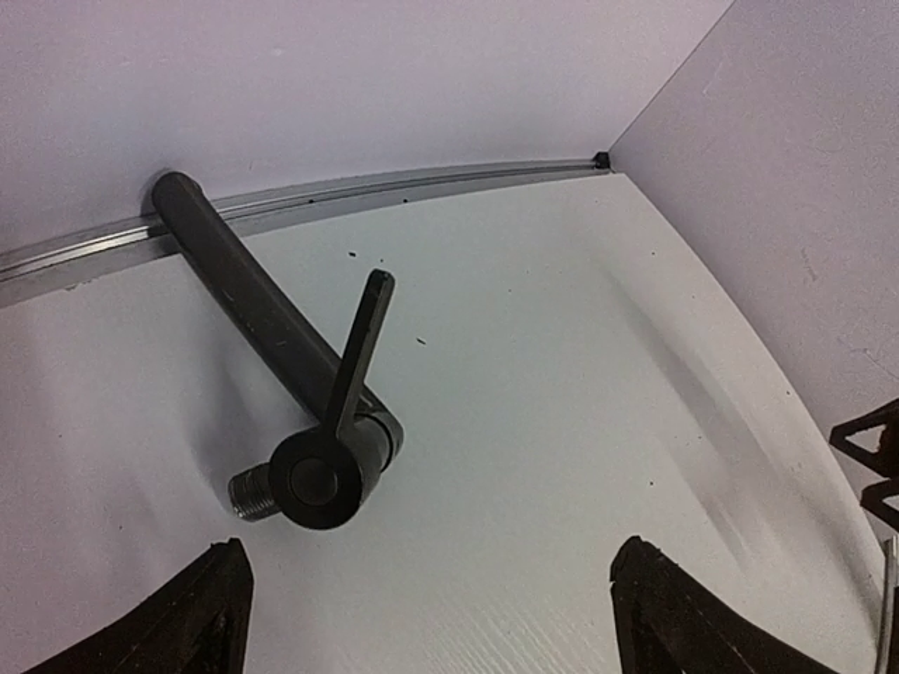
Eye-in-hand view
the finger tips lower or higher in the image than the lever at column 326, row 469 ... lower
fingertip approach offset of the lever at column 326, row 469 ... 0.037 m
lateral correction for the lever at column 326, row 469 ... left
